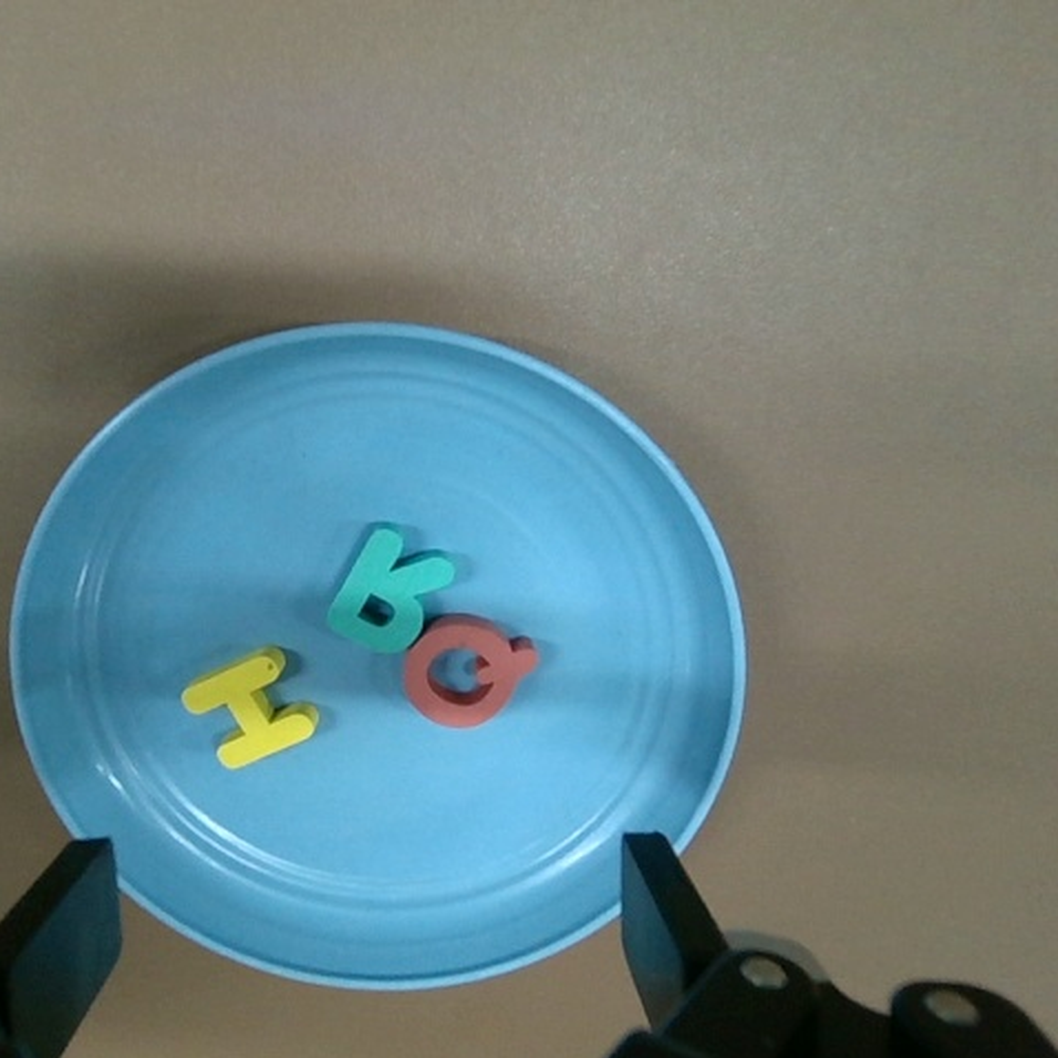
distance from camera to the blue plate: 9 in.
the blue plate width (real): 8 in.
